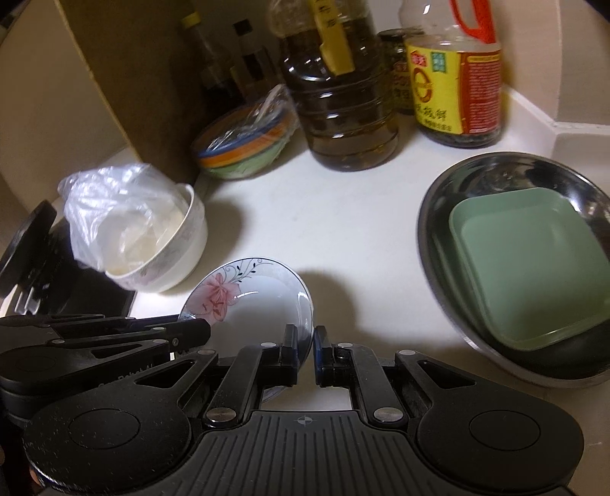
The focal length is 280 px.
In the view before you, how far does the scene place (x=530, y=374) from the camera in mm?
109

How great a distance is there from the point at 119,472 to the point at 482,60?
341mm

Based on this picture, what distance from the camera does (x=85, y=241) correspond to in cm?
21.3

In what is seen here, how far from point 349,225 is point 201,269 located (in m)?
0.15

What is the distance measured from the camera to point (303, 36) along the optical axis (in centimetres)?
20.1

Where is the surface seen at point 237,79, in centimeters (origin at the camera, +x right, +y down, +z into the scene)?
(-10.6, -30.4, 39.7)

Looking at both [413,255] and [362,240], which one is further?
[362,240]

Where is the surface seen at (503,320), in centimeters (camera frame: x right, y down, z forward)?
(13.3, 3.7, 15.4)

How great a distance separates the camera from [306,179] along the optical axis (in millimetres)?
320

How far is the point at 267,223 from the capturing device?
29.4 cm

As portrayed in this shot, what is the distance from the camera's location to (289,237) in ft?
0.89

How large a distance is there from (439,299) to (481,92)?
0.733 ft

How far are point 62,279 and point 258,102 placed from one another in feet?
1.57

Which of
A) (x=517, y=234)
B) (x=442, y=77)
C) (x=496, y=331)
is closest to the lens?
(x=496, y=331)

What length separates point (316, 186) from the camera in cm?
30.7

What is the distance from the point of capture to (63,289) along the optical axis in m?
0.39

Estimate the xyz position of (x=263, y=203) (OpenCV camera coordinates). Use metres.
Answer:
(-0.043, -0.067, 0.317)

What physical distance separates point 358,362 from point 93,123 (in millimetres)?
860

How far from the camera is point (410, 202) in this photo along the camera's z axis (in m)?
0.25

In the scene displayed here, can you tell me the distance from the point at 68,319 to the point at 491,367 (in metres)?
0.27

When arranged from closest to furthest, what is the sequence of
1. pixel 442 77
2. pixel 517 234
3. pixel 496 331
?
pixel 496 331 < pixel 517 234 < pixel 442 77

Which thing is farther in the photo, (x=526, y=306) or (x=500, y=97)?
(x=500, y=97)

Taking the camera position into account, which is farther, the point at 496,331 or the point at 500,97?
the point at 500,97
